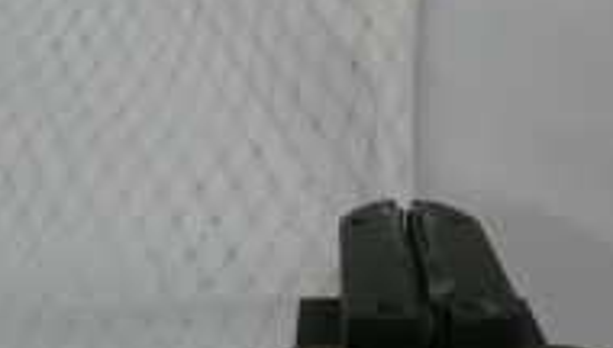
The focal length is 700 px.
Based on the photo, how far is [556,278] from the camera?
0.358 feet

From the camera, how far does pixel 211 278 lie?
0.111 metres

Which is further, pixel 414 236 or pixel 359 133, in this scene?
pixel 359 133

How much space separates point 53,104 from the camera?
5.75 inches

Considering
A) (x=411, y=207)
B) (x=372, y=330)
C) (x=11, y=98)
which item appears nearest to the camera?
(x=372, y=330)

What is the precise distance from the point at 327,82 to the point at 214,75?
0.024 metres

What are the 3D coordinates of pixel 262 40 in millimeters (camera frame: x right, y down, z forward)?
(-8, -25, 137)

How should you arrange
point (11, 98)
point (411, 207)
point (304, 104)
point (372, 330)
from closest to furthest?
1. point (372, 330)
2. point (411, 207)
3. point (304, 104)
4. point (11, 98)

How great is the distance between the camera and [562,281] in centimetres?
10.9

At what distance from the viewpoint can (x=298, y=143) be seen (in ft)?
0.398

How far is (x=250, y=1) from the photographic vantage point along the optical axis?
143 mm

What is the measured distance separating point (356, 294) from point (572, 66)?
0.072 m

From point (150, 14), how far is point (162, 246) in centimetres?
5.7

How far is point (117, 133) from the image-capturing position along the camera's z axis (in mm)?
136

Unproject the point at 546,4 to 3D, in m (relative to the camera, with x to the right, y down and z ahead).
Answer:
(0.046, -0.032, 0.134)

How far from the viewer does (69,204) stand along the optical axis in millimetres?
130

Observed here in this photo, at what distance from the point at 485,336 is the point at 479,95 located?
0.215 feet

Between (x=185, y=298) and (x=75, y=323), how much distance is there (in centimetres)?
2.0

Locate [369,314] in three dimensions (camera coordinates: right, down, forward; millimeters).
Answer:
(7, 15, 75)

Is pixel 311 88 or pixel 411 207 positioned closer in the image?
pixel 411 207

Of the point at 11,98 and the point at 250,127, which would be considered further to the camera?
the point at 11,98

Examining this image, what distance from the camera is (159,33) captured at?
0.148 meters

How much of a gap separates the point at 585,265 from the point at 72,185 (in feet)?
0.301
